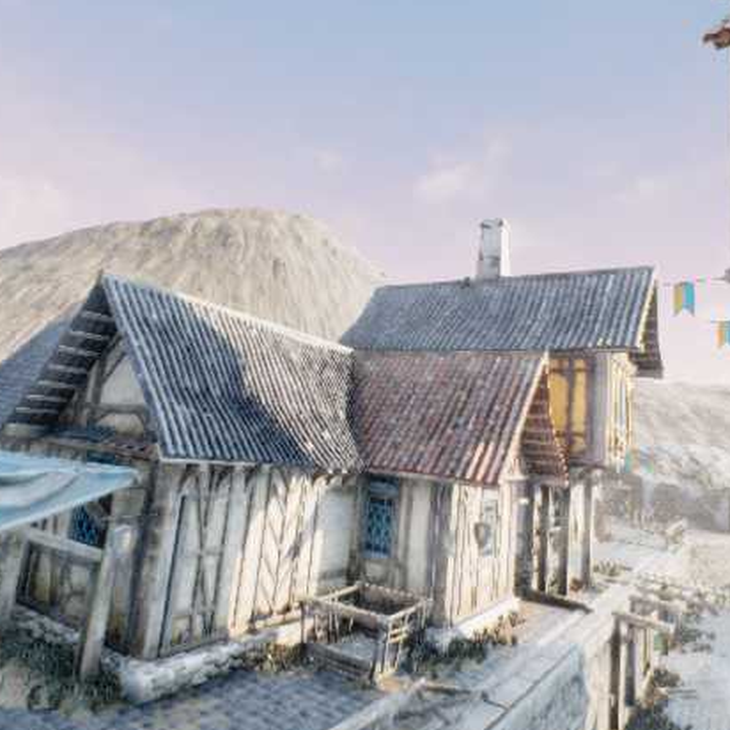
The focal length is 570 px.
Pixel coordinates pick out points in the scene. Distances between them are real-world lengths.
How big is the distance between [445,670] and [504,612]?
3875 mm

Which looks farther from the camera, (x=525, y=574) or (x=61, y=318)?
(x=61, y=318)

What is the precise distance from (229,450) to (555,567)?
13.4 m

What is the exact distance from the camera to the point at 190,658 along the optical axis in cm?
908

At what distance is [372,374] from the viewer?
15198 millimetres

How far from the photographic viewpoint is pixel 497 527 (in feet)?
45.6

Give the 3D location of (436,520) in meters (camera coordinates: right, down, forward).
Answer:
(1.48, 3.17, 11.91)

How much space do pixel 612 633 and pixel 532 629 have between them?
3.11 meters

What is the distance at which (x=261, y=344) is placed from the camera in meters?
12.7

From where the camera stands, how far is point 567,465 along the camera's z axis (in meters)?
16.5

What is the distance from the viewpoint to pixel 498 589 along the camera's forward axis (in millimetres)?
14006

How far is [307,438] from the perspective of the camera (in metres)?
11.6

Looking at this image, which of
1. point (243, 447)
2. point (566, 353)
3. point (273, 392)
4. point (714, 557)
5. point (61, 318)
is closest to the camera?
point (243, 447)

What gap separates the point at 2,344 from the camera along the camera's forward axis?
229 ft

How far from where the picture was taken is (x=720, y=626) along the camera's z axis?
2852 cm

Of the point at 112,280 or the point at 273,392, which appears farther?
the point at 273,392

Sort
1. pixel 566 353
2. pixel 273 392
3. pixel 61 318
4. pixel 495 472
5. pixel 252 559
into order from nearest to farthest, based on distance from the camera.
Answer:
pixel 252 559 → pixel 495 472 → pixel 273 392 → pixel 566 353 → pixel 61 318

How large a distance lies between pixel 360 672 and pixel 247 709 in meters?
2.03

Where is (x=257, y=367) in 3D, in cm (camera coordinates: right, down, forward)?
(-228, 3, 1210)

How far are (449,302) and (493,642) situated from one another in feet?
37.5

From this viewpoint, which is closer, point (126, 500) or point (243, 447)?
point (126, 500)

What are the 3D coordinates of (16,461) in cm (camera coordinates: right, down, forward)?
(-505, 138, 837)

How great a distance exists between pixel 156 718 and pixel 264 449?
410cm
